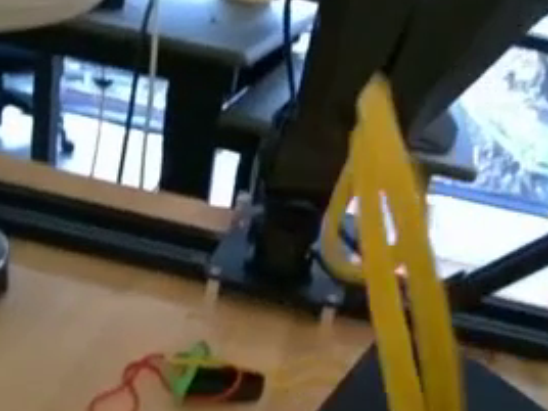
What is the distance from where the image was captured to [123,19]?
0.93m

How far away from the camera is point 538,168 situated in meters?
3.43

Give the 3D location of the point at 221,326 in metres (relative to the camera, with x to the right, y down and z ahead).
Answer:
(-0.043, 0.103, 0.561)

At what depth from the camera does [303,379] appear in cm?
51.3

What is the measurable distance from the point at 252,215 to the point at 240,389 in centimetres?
21.5

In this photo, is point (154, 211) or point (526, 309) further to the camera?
point (154, 211)

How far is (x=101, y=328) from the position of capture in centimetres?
53.1

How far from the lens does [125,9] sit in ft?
3.21

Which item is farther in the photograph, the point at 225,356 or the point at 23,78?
the point at 23,78

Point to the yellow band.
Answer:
[414, 379]

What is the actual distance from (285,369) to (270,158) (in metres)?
0.17

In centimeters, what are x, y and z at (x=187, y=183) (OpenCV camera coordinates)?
(-12.5, -3.1, 98.3)

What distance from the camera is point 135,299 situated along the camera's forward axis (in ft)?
1.89

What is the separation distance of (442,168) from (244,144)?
0.885 ft

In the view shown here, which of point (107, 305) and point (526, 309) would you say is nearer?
point (107, 305)

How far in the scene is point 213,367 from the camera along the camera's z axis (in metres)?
0.48

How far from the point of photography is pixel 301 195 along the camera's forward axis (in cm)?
56.0

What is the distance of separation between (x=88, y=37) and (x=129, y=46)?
0.06m
